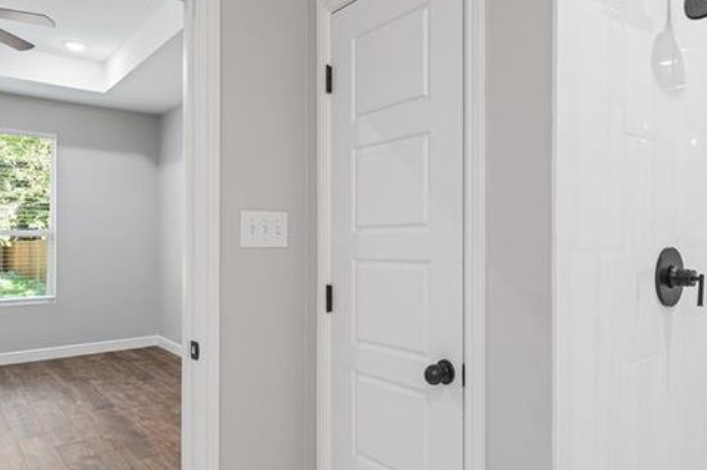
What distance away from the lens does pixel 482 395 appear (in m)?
1.37

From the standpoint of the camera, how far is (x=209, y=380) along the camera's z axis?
1.86m

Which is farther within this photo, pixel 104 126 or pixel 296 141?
pixel 104 126

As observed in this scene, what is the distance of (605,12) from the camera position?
1329 millimetres

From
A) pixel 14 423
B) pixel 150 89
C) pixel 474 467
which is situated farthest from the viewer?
pixel 150 89

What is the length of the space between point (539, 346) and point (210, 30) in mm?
1446

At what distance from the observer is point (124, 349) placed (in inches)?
267

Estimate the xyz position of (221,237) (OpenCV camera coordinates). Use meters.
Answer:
(-0.42, 0.01, 1.91)

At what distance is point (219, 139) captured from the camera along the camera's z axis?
1.90 meters

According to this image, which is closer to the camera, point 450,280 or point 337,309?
point 450,280

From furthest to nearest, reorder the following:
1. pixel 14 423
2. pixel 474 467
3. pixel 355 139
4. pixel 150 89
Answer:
pixel 150 89 > pixel 14 423 > pixel 355 139 > pixel 474 467

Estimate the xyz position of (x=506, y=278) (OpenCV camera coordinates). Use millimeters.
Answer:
(383, 108, 1320)

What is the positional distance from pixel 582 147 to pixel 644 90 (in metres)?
0.39

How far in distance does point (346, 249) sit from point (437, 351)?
52 cm

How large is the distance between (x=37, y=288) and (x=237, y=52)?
17.7 feet

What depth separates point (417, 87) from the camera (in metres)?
1.58

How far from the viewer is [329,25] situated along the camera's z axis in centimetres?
199

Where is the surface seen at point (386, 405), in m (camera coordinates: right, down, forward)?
(0.11, 0.53, 1.70)

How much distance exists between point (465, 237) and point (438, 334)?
290 millimetres

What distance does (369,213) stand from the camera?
5.82 ft

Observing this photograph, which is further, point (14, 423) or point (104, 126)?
point (104, 126)

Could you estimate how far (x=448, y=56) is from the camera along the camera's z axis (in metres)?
1.48

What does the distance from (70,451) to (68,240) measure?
10.8 ft
